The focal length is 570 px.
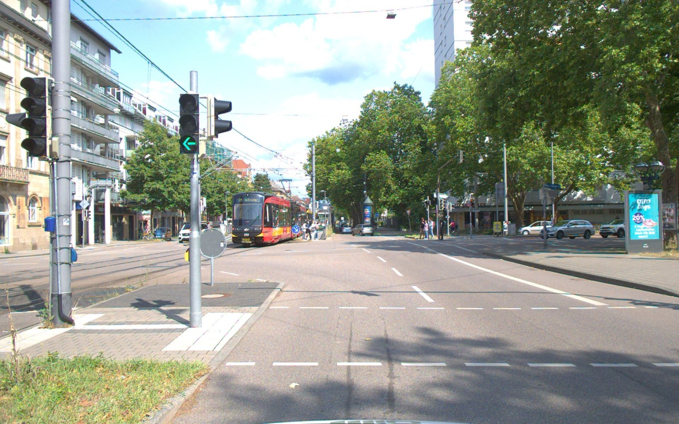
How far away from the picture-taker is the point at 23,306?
10985mm

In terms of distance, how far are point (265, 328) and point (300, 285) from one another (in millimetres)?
5751

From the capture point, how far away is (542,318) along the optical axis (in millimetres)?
9140

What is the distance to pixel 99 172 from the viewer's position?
57946mm

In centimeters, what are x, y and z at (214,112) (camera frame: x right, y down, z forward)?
(-185, -129, 810)

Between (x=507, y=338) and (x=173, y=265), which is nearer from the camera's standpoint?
(x=507, y=338)

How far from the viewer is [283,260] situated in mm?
23501

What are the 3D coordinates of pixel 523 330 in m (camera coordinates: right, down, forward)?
(2.52, 1.64, 8.03)

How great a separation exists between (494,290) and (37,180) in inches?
1577

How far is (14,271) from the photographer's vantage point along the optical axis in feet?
66.8

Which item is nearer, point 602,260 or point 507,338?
point 507,338

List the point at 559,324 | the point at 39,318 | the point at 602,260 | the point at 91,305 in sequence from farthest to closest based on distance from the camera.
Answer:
the point at 602,260, the point at 91,305, the point at 39,318, the point at 559,324

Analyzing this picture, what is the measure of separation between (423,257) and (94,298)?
54.3ft

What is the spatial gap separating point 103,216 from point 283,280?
5695cm

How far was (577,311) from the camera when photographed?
9730 mm

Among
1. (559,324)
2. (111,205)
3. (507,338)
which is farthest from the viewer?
(111,205)

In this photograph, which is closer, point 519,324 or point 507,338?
point 507,338

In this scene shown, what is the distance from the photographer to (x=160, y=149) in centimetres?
6834

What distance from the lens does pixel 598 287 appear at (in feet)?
44.4

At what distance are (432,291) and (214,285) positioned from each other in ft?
16.3

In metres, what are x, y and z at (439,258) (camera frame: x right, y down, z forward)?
(4.01, 2.05, 24.42)

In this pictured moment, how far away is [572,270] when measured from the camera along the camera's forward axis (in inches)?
682

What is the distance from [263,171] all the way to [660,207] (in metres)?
34.0
